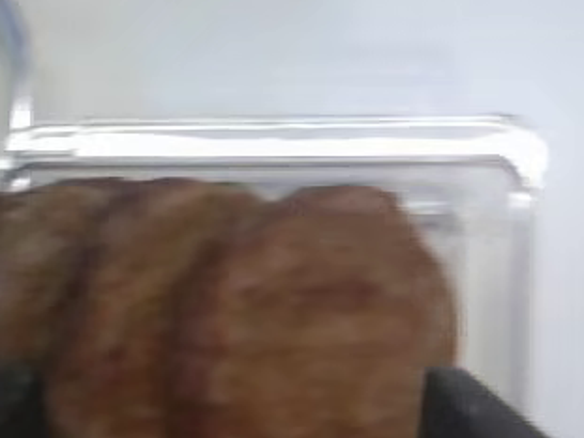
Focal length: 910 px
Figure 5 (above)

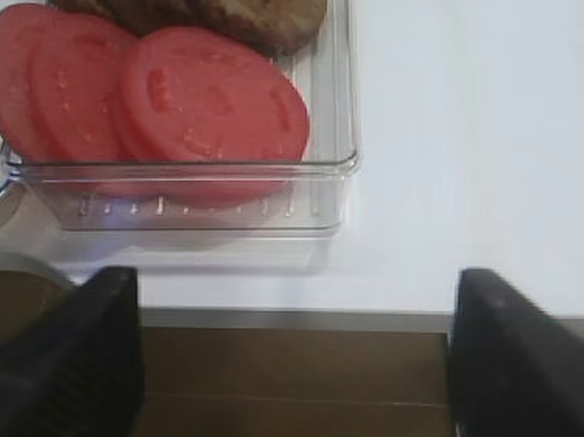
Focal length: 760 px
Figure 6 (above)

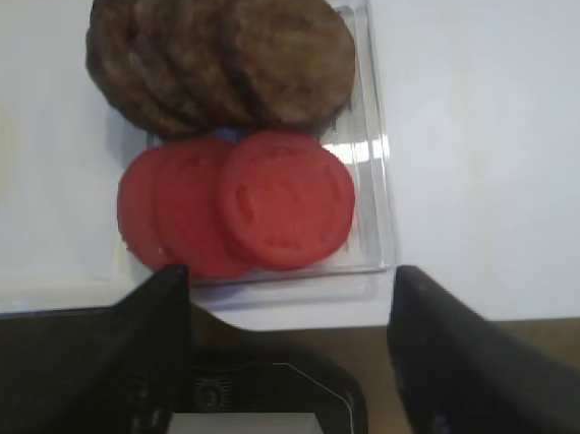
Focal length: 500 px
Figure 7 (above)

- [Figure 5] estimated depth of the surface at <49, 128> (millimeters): 229
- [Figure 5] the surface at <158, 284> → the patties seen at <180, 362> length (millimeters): 18
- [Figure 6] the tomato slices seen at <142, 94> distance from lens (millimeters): 300
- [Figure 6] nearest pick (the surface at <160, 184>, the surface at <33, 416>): surface at <33, 416>
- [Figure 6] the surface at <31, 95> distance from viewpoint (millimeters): 282
